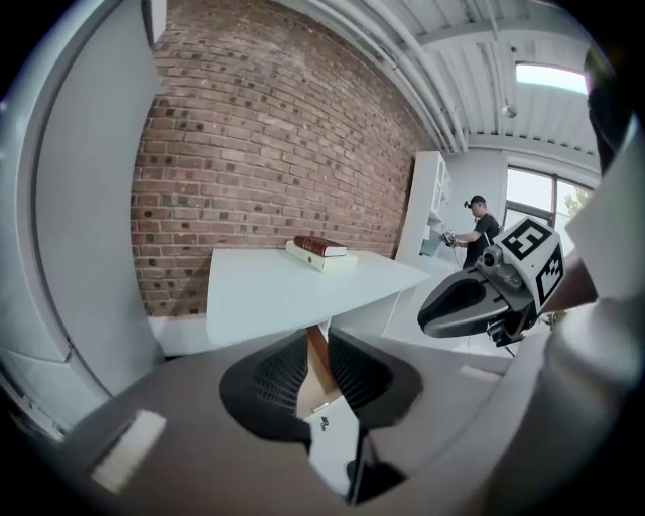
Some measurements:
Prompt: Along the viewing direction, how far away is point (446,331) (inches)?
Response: 5.1 inches

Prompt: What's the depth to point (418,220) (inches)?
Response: 57.9 inches

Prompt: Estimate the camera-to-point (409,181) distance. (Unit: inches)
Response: 61.7 inches

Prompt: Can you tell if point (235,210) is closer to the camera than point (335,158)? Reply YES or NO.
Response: YES

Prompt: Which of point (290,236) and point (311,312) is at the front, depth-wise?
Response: point (311,312)

